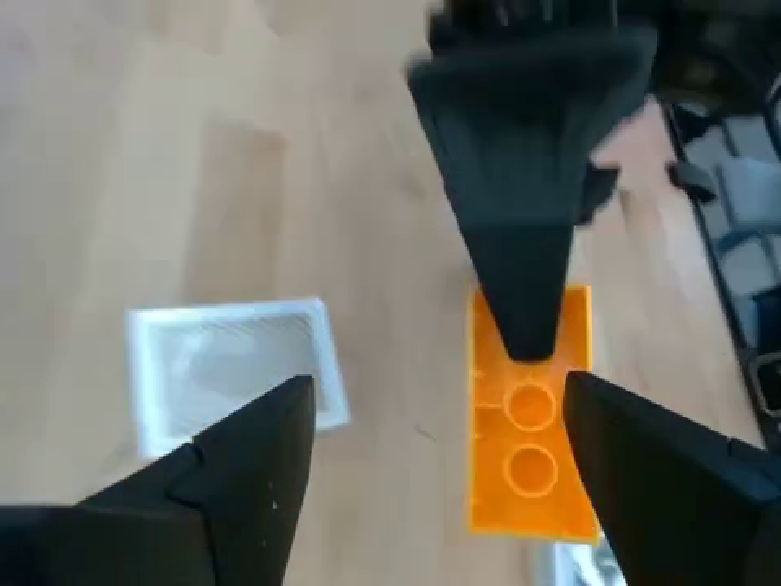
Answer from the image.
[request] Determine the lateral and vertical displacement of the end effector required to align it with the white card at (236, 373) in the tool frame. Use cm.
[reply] left: 8.0, down: 5.9
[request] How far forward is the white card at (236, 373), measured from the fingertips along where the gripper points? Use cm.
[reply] 11.7
